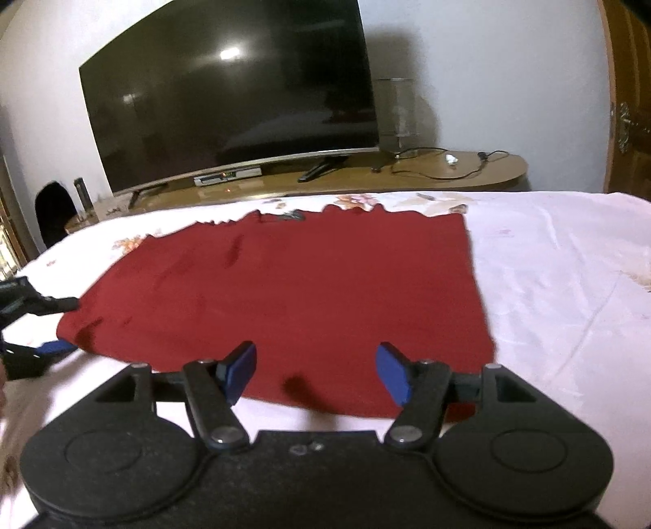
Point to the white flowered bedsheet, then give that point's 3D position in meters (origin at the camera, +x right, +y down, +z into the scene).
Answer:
[562,285], at (0.227, 0.005, 0.223)

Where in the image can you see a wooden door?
(629, 97)

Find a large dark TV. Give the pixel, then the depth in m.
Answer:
(228,106), 0.820 m

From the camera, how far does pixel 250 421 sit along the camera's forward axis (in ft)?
0.586

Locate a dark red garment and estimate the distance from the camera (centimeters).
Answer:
[293,293], 27.4 centimeters

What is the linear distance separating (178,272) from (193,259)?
2.8 cm

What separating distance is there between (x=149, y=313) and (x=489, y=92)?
1.176m

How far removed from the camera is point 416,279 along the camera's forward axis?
260mm

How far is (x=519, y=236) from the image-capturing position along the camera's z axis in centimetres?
30.0

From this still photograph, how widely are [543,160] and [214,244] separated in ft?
3.915

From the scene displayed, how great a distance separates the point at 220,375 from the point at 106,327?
0.261 m

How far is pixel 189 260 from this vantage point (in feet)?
1.172

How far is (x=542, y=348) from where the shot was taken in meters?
0.177

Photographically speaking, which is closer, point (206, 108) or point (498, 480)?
point (498, 480)

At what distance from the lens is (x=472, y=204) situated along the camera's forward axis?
385 mm

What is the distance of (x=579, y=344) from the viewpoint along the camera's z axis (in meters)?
0.168

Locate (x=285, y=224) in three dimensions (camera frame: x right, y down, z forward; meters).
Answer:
(-0.050, -0.073, 0.395)

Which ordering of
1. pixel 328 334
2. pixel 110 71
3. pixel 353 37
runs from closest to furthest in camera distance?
pixel 328 334 < pixel 353 37 < pixel 110 71

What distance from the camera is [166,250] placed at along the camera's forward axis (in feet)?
1.273

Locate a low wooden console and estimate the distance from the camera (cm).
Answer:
(448, 171), 78.6 cm

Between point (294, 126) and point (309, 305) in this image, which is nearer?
point (309, 305)

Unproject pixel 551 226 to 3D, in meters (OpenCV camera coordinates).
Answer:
(0.297, -0.070, 0.309)
